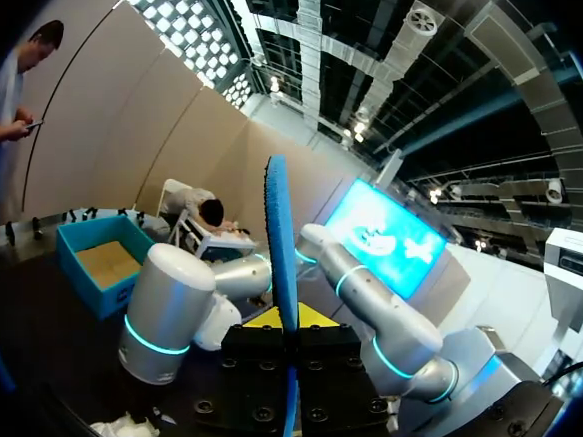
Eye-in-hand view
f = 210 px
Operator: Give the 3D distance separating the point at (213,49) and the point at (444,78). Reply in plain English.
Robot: The point at (213,49) and the point at (444,78) are 6.95 m apart.
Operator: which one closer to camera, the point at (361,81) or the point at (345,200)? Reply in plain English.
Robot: Of the point at (361,81) and the point at (345,200), the lower depth value goes to the point at (345,200).
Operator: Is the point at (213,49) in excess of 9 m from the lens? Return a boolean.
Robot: false
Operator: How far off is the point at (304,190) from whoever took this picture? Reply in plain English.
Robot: The point at (304,190) is at a depth of 2.33 m.
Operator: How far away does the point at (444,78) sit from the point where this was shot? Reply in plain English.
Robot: The scene depth at the point at (444,78) is 3.16 m.
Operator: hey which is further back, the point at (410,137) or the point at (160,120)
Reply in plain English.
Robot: In this photo, of the point at (410,137) and the point at (160,120), the more distant one is the point at (410,137).
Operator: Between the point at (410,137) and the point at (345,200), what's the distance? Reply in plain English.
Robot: The distance from the point at (410,137) to the point at (345,200) is 6.26 m.
